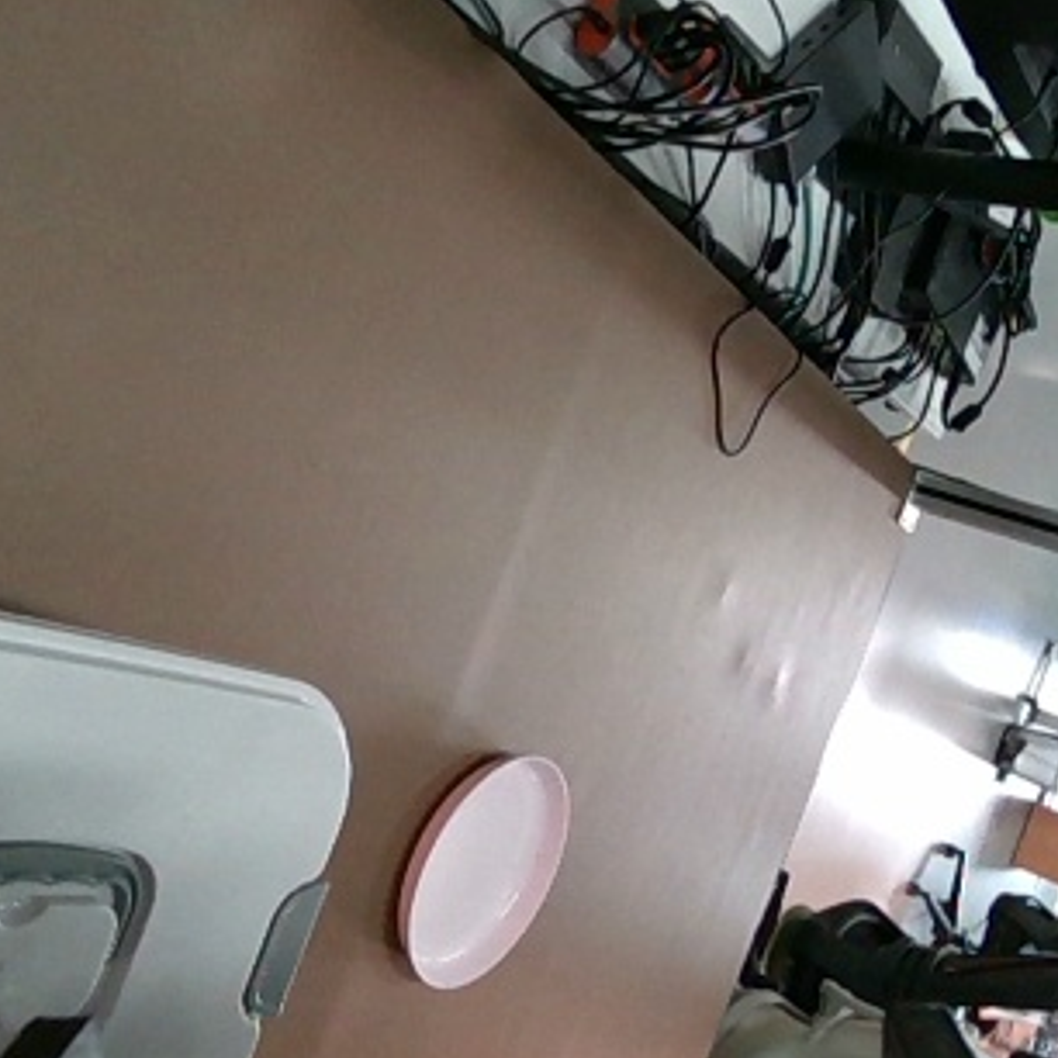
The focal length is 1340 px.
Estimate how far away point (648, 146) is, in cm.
90.6
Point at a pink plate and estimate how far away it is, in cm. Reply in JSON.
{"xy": [485, 862], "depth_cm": 101.1}
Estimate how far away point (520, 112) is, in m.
0.81
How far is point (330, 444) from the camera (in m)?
0.76
